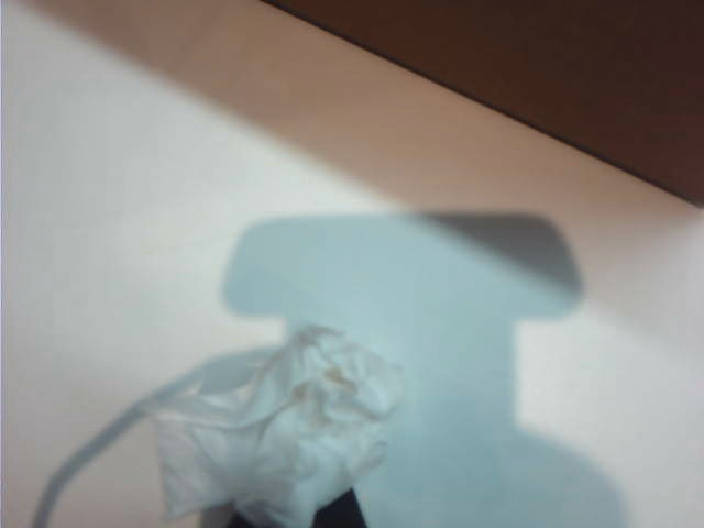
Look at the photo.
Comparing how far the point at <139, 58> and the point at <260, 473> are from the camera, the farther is the point at <139, 58>.
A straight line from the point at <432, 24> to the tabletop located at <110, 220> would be 9 cm long.
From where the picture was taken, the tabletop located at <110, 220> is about 13 cm away.
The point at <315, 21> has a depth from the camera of 13 cm.
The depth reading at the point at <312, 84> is 13 cm.
